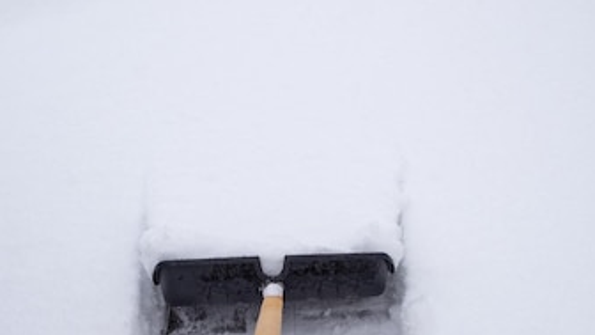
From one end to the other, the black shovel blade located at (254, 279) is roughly 45.6 cm.
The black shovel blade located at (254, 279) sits 120.1 cm from the camera.
